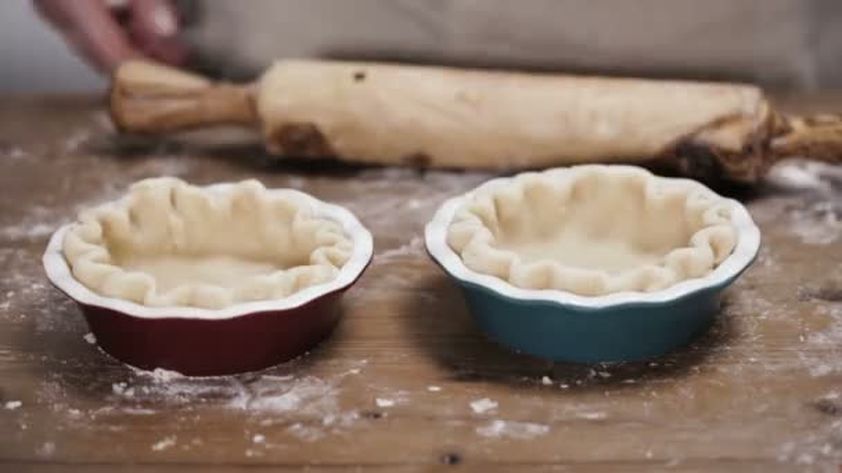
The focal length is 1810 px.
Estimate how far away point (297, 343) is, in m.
0.74
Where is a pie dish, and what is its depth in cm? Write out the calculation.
Pixel: (592, 260)
Edge pixels: (431, 255), (752, 260)
Apparent span = √((752 − 431)² + (260 − 255)²) = 321 px
Actual span ≈ 13.3 cm
Distance = focal length × actual span / apparent span = 1810 × 13.3 / 321 = 75.0 cm
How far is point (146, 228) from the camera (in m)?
0.80
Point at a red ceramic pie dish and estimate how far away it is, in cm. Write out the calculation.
Pixel: (215, 327)
Edge pixels: (90, 329), (339, 304)
Apparent span = √((339 − 90)² + (329 − 304)²) = 250 px
Actual span ≈ 10.0 cm
Distance = focal length × actual span / apparent span = 1810 × 10.0 / 250 = 72.4 cm
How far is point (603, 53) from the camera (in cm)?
103.0
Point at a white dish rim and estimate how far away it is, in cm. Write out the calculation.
Pixel: (236, 310)
Edge pixels: (58, 288), (371, 252)
Apparent span = √((371 − 58)² + (288 − 252)²) = 315 px
Actual span ≈ 12.8 cm
Distance = focal length × actual span / apparent span = 1810 × 12.8 / 315 = 73.5 cm
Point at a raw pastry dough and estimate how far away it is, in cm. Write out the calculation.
Pixel: (204, 246)
Edge pixels: (63, 246), (351, 244)
Apparent span = √((351 − 63)² + (246 − 244)²) = 288 px
Actual span ≈ 12.6 cm
Distance = focal length × actual span / apparent span = 1810 × 12.6 / 288 = 79.2 cm
